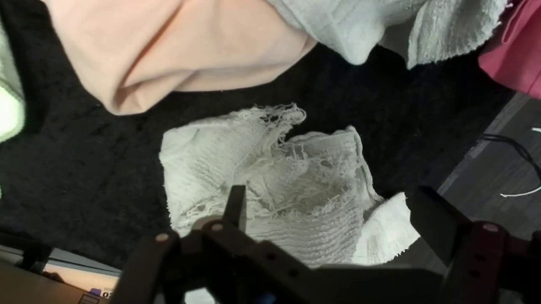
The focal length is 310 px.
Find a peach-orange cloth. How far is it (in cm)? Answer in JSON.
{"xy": [149, 47], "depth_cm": 16.5}
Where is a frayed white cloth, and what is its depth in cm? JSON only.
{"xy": [305, 176], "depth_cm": 24.0}
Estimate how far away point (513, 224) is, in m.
1.62
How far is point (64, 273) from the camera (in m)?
0.66
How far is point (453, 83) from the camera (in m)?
0.28
